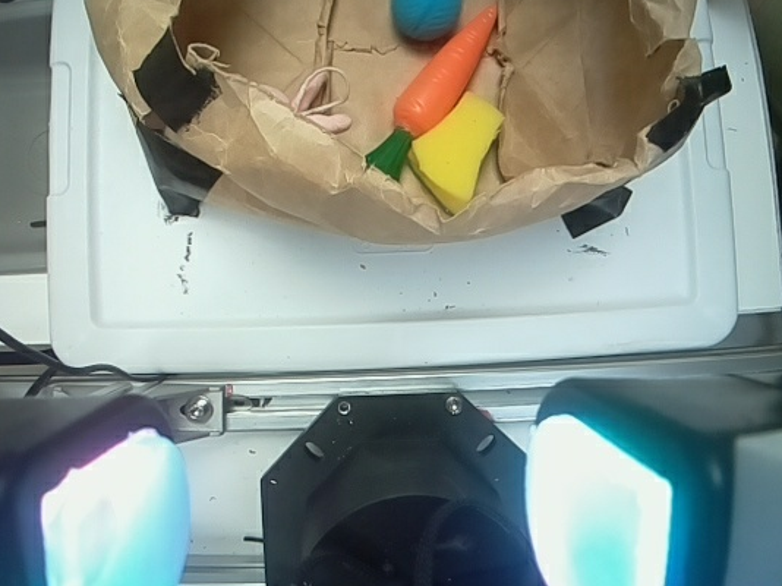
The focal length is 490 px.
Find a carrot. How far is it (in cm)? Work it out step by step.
Location: (441, 82)
Edge pixels: (434, 56), (467, 84)
Span in the image = sqrt((467 - 434)**2 + (84 - 56)**2) = 43 px
Real span ~ 2.3 cm
Depth = focal length * real span / span in the image = 490 * 2.3 / 43 = 26.2 cm
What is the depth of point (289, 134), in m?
0.158
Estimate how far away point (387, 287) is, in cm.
27.5
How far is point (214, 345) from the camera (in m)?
0.274
